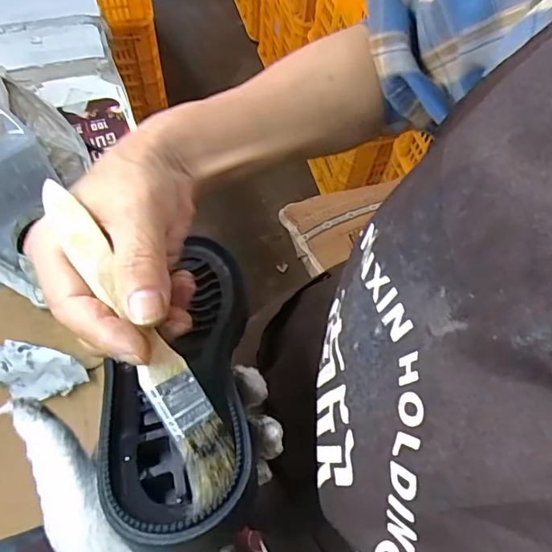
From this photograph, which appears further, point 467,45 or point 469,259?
point 467,45

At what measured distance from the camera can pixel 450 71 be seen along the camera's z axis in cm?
30.9

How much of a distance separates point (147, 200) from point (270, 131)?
11.2 cm

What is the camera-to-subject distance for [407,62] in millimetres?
298

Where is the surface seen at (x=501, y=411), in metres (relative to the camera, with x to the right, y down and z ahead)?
(0.066, 0.040, 0.142)

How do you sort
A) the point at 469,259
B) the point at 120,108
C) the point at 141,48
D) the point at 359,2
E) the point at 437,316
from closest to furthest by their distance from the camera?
the point at 469,259
the point at 437,316
the point at 120,108
the point at 359,2
the point at 141,48

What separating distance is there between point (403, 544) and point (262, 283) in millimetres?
1315

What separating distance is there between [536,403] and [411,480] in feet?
0.179

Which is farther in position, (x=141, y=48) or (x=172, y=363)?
(x=141, y=48)

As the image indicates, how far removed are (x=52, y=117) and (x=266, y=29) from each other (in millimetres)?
1413

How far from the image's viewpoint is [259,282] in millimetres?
1486

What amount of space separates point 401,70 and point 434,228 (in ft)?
0.588

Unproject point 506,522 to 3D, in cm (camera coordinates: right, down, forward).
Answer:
(6.5, 7.0, 13.7)

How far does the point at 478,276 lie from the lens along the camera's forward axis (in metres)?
0.142

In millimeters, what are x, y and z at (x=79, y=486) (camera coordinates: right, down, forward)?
(-87, 93, 214)

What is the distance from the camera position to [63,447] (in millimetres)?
223

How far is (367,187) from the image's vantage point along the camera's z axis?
0.876 metres

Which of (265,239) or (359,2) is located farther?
(265,239)

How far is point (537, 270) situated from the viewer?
12.0cm

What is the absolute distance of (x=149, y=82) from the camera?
1.641m

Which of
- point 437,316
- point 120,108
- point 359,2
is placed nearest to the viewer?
point 437,316

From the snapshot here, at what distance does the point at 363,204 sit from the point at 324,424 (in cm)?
65.4

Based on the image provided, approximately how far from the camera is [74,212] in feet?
0.708
